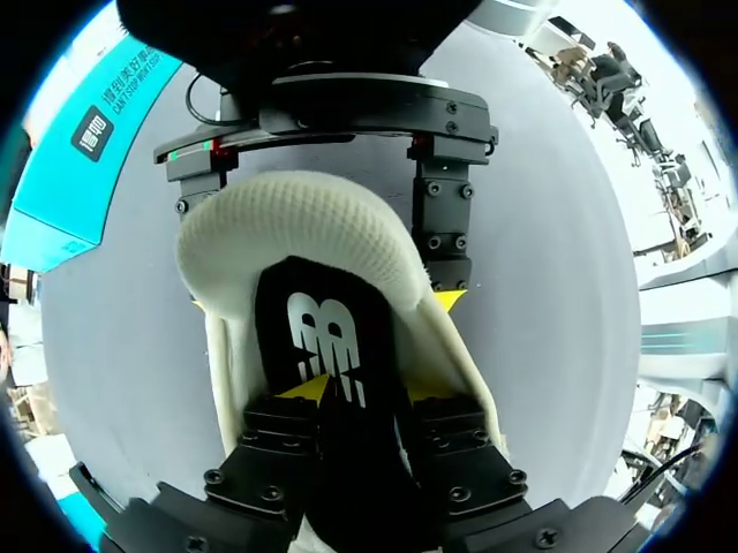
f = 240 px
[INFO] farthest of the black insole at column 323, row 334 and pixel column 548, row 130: pixel column 548, row 130
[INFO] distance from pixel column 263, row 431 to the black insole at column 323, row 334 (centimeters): 5
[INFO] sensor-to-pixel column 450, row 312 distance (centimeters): 15
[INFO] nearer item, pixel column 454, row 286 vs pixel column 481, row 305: pixel column 454, row 286
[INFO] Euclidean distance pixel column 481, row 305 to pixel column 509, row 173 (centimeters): 12
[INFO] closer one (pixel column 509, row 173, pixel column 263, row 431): pixel column 263, row 431
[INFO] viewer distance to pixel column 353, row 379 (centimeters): 11
